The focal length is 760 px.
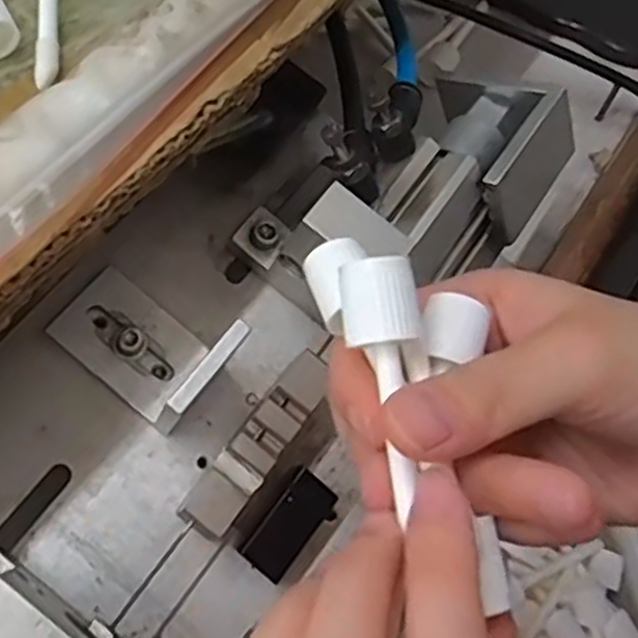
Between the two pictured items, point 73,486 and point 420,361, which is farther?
point 73,486

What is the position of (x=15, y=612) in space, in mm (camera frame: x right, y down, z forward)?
(-78, 75, 205)

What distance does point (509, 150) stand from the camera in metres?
0.287

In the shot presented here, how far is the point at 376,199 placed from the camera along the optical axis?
27.6cm

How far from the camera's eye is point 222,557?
287mm

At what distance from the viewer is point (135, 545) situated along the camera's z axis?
281 mm

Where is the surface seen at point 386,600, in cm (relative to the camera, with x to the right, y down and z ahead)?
(1.3, 5.5, 15.8)

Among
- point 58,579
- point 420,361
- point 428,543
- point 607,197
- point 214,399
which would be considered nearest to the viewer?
point 428,543

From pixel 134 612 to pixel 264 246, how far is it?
0.457 feet

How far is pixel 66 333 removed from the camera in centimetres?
28.5

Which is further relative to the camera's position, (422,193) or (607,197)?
(607,197)

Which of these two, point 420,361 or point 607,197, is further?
point 607,197

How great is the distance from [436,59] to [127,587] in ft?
1.027

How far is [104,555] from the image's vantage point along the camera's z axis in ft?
0.909

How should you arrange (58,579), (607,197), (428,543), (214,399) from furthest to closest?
(607,197) > (214,399) > (58,579) > (428,543)

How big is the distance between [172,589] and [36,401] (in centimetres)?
8.3

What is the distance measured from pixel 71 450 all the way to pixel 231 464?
0.203ft

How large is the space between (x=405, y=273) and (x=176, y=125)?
0.297 ft

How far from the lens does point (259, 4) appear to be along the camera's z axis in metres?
0.234

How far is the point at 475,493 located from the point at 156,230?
0.588 feet

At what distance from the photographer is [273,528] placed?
0.910 feet

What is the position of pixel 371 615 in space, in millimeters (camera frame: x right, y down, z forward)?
(10, 56, 154)

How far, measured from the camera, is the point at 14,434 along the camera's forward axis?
0.279m
